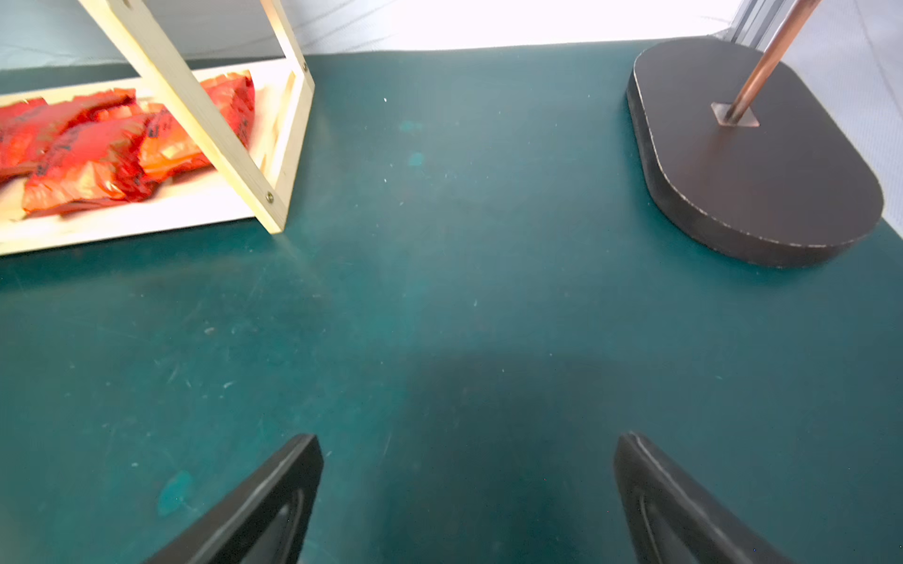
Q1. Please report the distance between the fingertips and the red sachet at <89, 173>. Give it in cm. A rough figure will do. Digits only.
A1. 28

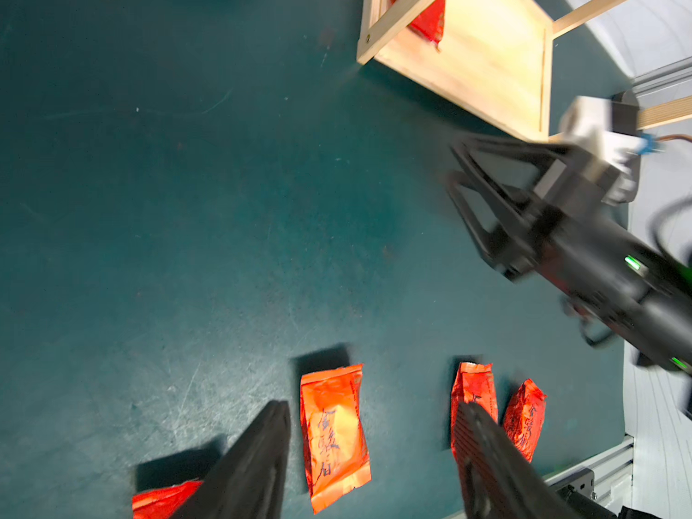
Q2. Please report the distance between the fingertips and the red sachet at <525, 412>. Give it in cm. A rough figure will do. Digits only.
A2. 37

